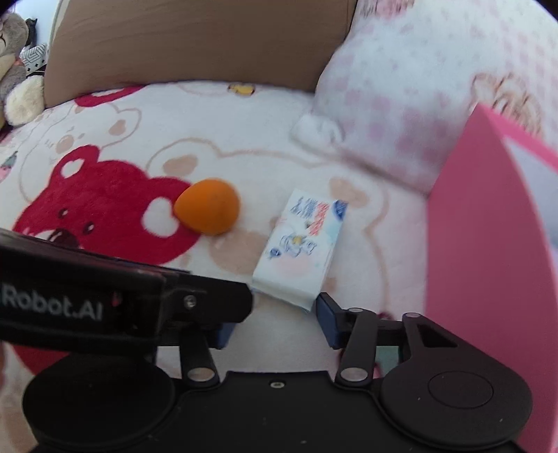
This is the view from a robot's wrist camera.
What would you say the width of the white tissue pack at (x=300, y=244) is (m)? Digits only. 0.042
How far back from the lens is the open pink box at (x=488, y=279) (m)? Digits only. 0.090
Is the white tissue pack at (x=300, y=244) or is the brown cushion at (x=192, y=38) the farther one from the camera? brown cushion
